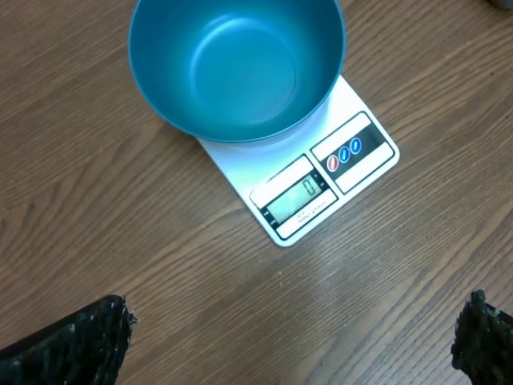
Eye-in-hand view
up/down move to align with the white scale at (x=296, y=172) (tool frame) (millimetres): down: 58
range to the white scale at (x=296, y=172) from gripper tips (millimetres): 247
